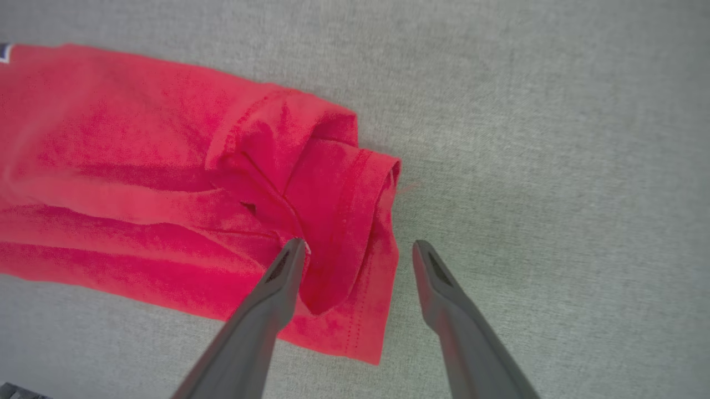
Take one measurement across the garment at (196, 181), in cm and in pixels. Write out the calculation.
True span: about 12.2 cm
Opposite edges: (166, 306), (224, 73)
Span in the image = sqrt((224 - 166)^2 + (306 - 73)^2) = 240 px
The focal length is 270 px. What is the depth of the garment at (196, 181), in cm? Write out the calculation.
Distance = focal length * true span / span in the image = 270 * 12.2 / 240 = 13.7 cm
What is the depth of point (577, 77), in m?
0.134
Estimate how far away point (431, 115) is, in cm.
13.8
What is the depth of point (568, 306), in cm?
14.1
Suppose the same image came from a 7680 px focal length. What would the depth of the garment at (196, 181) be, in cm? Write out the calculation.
Distance = focal length * true span / span in the image = 7680 * 12.2 / 240 = 390.4 cm
